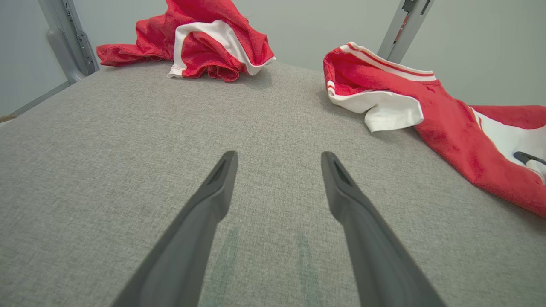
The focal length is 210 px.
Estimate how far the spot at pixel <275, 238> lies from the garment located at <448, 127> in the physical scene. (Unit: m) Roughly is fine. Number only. 0.23
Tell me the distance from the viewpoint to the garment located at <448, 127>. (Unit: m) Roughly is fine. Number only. 0.23
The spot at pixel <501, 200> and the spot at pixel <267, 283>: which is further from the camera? spot at pixel <501, 200>
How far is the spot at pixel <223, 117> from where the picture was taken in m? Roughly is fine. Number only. 0.22
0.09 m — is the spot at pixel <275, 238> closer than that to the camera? Nope
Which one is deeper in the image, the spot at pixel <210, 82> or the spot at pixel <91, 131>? spot at pixel <210, 82>
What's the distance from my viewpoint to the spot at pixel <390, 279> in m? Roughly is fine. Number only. 0.05
